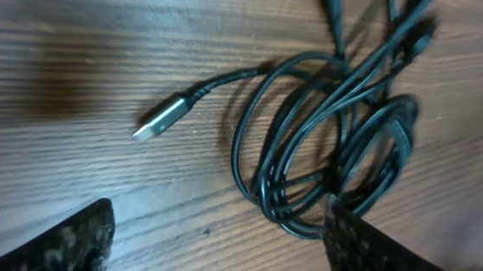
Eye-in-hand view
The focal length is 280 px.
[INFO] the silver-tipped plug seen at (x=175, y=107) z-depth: 14.1 cm
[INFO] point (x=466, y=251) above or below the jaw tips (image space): below
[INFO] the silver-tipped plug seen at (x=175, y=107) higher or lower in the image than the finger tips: higher
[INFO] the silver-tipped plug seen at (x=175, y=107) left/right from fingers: left 2.3 cm
